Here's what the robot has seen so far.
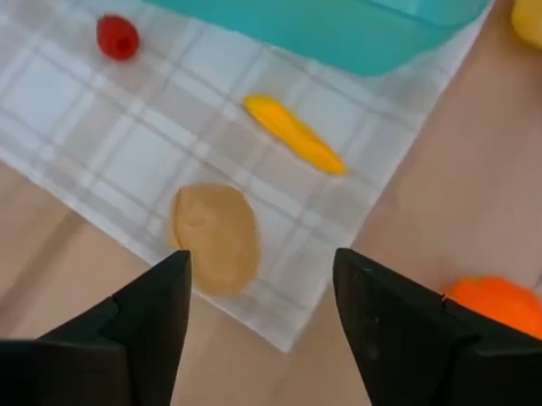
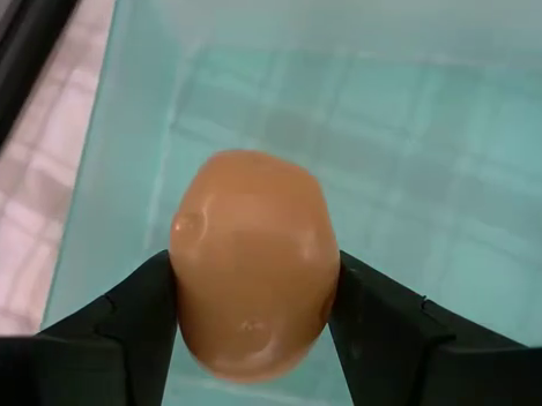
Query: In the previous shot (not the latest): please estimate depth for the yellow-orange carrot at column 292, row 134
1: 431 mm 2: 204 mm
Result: 2
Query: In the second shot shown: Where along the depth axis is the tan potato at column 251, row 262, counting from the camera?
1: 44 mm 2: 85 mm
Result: 2
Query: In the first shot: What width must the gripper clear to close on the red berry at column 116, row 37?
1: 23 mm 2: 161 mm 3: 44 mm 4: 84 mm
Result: 1
